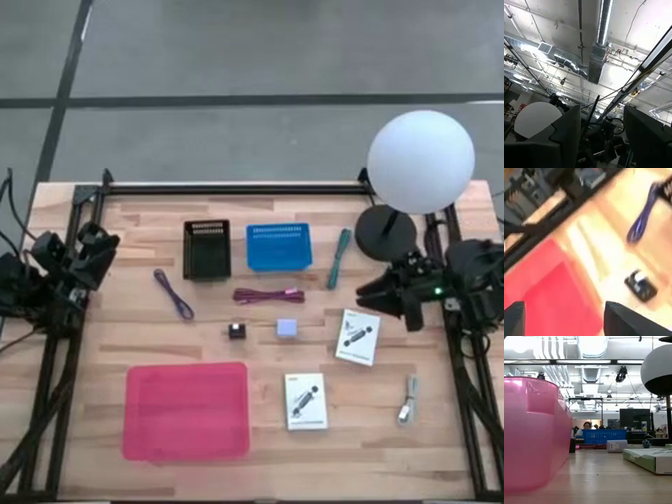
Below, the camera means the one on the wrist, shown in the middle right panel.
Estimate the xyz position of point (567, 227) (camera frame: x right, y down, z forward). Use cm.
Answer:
(-5.8, -6.6, 71.1)

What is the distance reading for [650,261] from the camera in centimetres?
47.6

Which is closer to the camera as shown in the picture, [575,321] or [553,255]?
[575,321]

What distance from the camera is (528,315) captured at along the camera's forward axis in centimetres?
58.2

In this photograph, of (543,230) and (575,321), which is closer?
(575,321)

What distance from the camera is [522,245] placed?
77.3cm

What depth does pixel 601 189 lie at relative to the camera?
721 mm

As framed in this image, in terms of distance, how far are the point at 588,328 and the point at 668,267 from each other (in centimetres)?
16.6

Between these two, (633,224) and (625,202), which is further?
(625,202)

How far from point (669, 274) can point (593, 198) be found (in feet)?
1.156

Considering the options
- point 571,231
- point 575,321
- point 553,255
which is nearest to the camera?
point 575,321

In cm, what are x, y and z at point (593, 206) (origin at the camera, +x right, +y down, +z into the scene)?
(1.1, -11.5, 69.3)

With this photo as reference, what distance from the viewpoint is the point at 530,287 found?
0.637m

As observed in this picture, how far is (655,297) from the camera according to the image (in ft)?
1.403

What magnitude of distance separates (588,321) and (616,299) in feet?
0.212

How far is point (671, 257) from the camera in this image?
0.457m

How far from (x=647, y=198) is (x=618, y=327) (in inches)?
20.61

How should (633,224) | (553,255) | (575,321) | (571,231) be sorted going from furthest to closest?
(571,231), (553,255), (633,224), (575,321)

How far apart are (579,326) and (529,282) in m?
0.210

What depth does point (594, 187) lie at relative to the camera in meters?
0.722

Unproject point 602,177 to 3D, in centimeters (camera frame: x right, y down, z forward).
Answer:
(3.4, -19.3, 71.5)

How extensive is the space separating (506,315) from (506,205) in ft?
5.816

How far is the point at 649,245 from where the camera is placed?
19.78 inches
